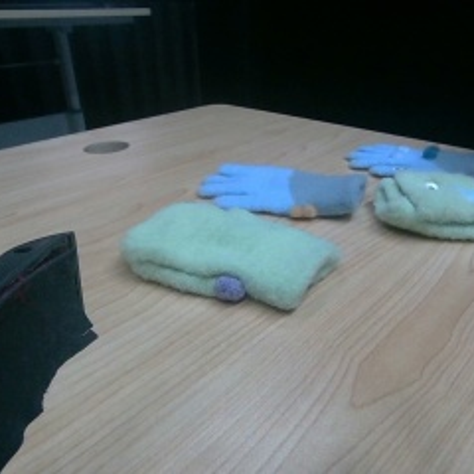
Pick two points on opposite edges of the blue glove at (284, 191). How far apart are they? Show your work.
Real size ≈ 12.5 cm
Opposite edges: (203, 183), (360, 199)
Apparent size = √((360 - 203)² + (199 - 183)²) = 158 px
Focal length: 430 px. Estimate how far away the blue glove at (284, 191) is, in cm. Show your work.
Distance from the camera = focal length × real size / apparent size = 430 × 12.5 / 158 = 34.0 cm
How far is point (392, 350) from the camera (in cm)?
18.6
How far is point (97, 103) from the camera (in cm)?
181.3
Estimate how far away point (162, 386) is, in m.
0.171
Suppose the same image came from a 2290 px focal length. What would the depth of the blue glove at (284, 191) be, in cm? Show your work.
Distance from the camera = focal length × real size / apparent size = 2290 × 12.5 / 158 = 181.2 cm
